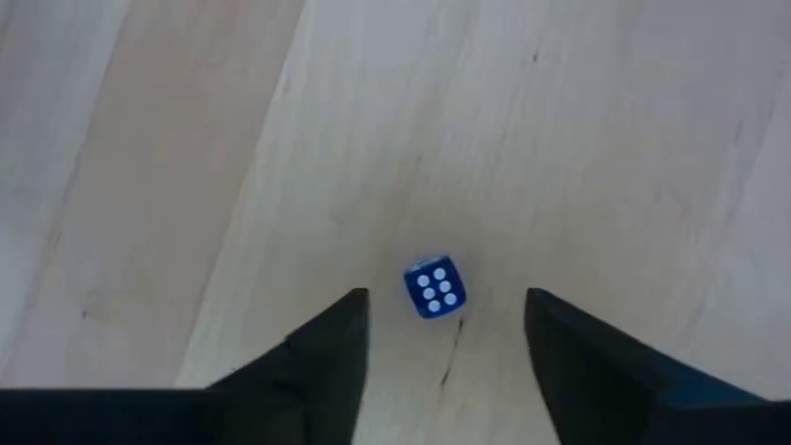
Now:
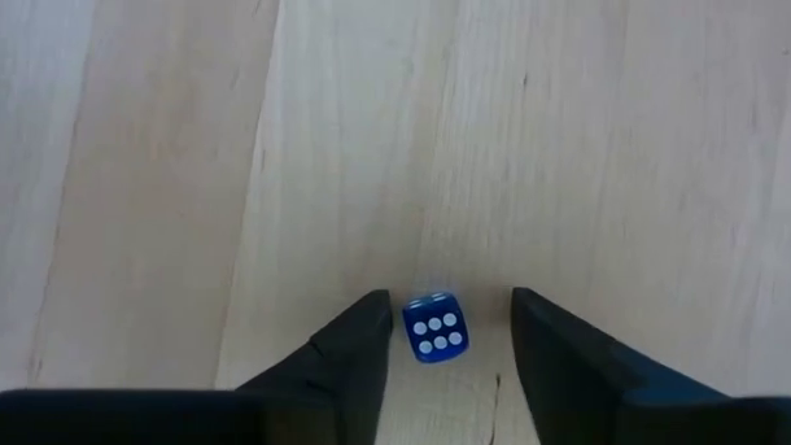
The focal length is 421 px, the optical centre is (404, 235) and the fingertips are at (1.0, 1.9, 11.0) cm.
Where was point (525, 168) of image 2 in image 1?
[520, 138]
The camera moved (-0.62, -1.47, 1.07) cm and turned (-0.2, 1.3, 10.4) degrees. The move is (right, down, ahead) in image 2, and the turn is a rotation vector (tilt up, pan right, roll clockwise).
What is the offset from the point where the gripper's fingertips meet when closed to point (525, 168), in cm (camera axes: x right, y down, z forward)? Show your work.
Same point in image 1: (520, 138)
Lens distortion: small
Corrected for the turn = (520, 138) rotated by (0.2, -1.3, -10.4) degrees = (491, 119)
Shift in y = 119 - 168 = -49 px
Pixels from centre = 119 - 235 = -116 px
Depth = (focal length * move down - pixels from centre * move ahead) / shift = (421 * (-1.47) - (-116) * 1.07) / (-49) = (-618.87 - (-124.12)) / (-49) = -494.75 / (-49) = 10.1 cm
Right of the camera = (x - centre x) * depth / focal length = (525 - 404) * 10.1 / 421 = 2.9 cm
Down from the camera = (y - centre y) * depth / focal length = (168 - 235) * 10.1 / 421 = -1.6 cm
Offset = (right, down, depth) - fingertips = (2.9, -1.6, 10.1) - (1.0, 1.9, 11.0) = (1.9, -3.5, -0.9) cm
Is that point where the fingertips would close? no
